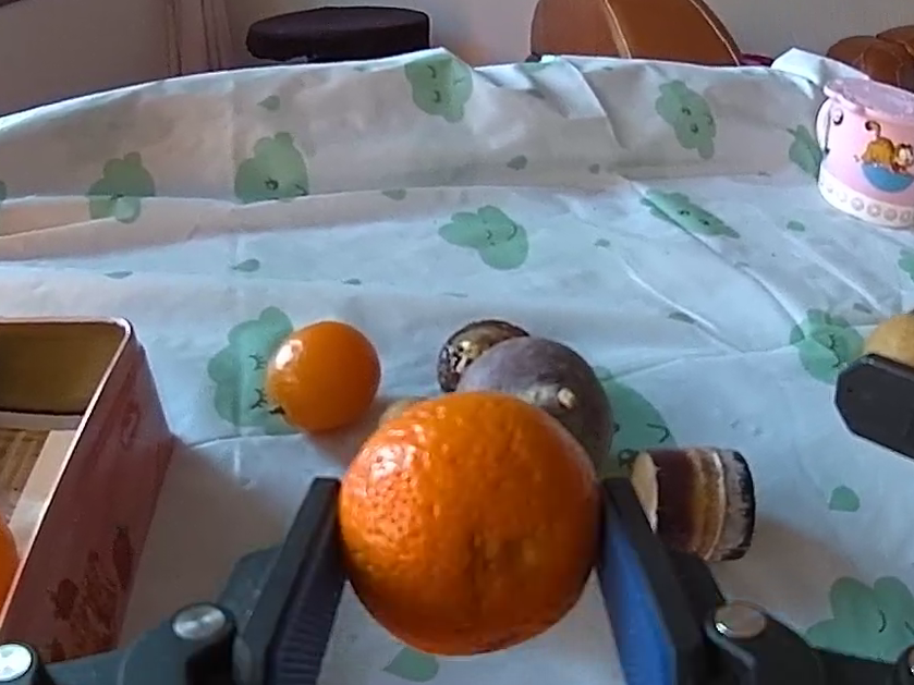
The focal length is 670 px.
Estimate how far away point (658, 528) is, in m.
0.16
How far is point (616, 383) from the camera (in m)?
0.24
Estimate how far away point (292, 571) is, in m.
0.09
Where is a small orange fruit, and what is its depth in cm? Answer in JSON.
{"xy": [467, 508], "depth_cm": 9.4}
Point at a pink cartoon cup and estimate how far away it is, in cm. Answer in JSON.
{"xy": [879, 134], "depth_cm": 36.4}
